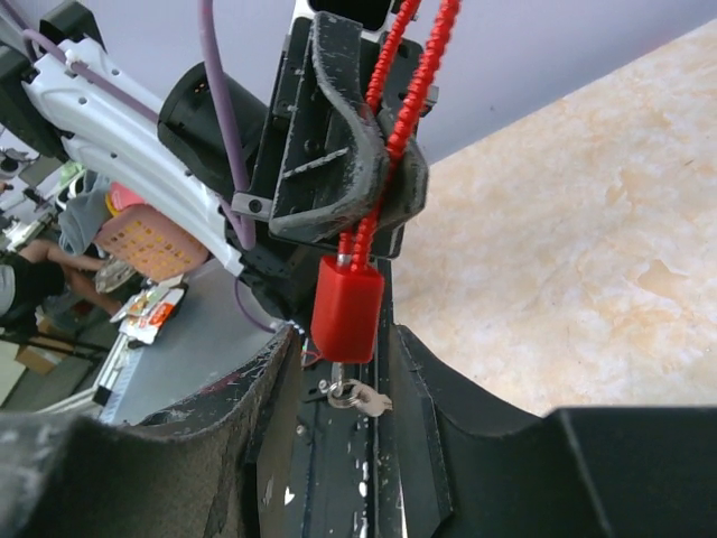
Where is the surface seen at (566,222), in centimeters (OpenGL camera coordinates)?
(20.9, 5.1, -44.0)

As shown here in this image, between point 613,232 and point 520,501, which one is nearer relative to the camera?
point 520,501

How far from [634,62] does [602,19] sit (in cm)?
8.0

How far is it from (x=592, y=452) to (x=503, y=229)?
1.565 ft

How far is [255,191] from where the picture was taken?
196 millimetres

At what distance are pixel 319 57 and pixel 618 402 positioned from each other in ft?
0.99

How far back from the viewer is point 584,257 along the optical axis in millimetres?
403

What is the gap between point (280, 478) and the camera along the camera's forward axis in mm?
102

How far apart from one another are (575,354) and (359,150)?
0.30 m

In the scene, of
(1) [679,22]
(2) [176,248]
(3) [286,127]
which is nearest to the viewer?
(3) [286,127]

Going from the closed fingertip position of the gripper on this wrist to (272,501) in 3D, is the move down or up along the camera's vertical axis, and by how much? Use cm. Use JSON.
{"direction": "down", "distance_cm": 2.8}

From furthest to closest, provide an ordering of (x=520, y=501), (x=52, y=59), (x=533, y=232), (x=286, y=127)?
1. (x=533, y=232)
2. (x=52, y=59)
3. (x=286, y=127)
4. (x=520, y=501)

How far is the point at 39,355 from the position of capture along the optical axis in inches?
133.41

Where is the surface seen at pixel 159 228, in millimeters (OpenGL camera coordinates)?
(-359, 81, -791)

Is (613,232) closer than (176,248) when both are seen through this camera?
Yes

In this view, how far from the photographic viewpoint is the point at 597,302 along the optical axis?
0.37 m

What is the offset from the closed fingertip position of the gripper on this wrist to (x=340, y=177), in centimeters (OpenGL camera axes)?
(-0.3, 5.3, -0.4)

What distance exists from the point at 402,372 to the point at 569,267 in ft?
1.17

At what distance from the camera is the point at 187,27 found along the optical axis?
1.940 ft

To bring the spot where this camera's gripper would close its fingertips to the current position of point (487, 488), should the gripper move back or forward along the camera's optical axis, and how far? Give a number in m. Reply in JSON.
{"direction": "back", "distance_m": 0.096}

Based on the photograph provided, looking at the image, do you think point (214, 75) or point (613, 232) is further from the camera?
point (613, 232)

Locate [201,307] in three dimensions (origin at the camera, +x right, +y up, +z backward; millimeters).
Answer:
(-271, -60, -756)

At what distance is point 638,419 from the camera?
0.03 m

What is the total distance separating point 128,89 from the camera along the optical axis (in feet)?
1.12

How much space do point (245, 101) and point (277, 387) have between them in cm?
21.4

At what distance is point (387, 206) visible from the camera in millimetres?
130

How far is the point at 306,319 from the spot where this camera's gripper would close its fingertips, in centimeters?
33.4
